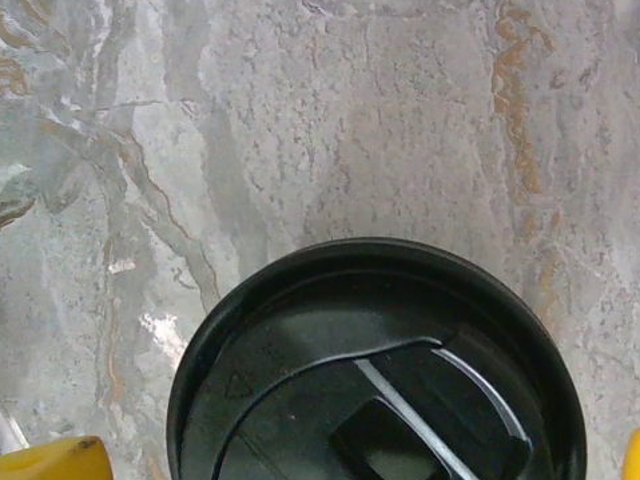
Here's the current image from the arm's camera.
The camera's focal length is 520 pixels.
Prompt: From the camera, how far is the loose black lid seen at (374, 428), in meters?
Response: 0.094 m or so.

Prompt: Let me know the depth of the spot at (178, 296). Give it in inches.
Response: The spot at (178, 296) sits about 7.0 in away.

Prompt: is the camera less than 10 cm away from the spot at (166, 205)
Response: no

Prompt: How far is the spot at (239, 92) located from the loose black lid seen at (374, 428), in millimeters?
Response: ~127 mm

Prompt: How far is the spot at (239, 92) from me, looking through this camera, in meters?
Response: It's about 0.182 m away.

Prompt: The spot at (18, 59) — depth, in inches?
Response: Around 7.5 in.

